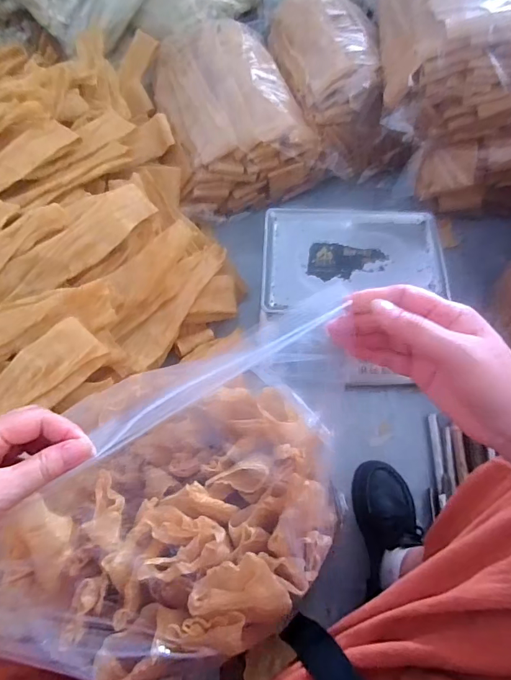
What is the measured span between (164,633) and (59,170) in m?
0.763

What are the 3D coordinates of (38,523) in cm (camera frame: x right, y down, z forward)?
(-16.2, 13.8, 29.8)

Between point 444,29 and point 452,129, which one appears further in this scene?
point 452,129

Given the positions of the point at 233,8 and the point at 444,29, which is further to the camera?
the point at 233,8

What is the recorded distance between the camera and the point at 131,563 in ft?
1.089

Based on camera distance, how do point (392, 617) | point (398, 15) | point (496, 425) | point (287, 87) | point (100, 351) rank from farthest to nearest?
point (287, 87)
point (398, 15)
point (100, 351)
point (392, 617)
point (496, 425)

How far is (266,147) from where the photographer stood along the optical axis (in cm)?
82.0

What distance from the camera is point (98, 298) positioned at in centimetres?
63.4

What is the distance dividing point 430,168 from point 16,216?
2.630 feet

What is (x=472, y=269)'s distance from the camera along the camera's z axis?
928 millimetres

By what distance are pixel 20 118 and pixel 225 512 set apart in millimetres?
785

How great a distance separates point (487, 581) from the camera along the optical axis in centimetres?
29.8

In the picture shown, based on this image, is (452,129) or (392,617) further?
(452,129)

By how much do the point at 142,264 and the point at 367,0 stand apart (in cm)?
95.4

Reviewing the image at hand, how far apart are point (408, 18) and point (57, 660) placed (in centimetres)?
103.9

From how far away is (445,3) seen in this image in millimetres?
686

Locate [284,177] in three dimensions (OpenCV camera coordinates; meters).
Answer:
(0.065, -0.362, 0.892)

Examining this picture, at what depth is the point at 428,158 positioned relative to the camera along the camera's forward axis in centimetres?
85.6

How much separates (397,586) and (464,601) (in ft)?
0.222

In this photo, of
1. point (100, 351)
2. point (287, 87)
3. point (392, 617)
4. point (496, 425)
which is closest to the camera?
point (496, 425)

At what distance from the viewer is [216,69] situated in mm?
858

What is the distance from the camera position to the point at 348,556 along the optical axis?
65.7cm

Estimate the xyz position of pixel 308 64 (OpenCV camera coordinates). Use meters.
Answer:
(0.112, -0.587, 0.857)
